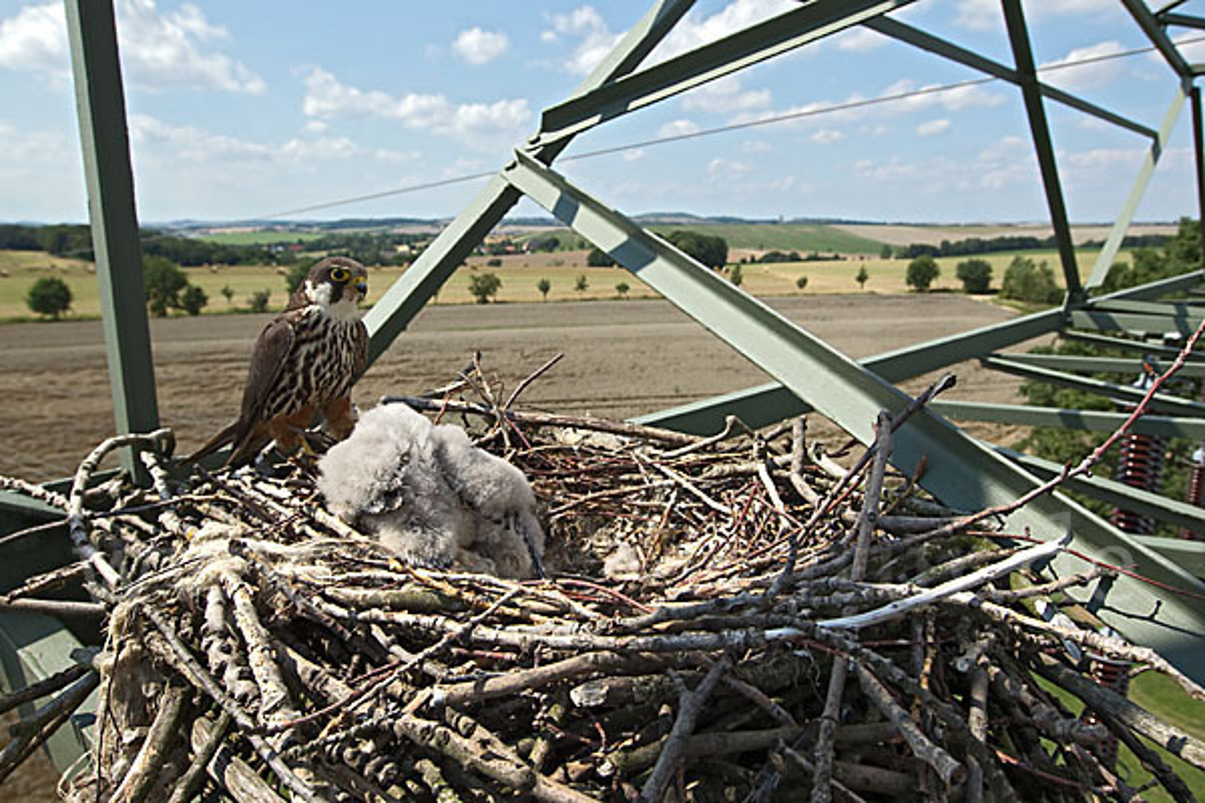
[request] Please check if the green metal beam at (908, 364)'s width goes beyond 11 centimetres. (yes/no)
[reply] no
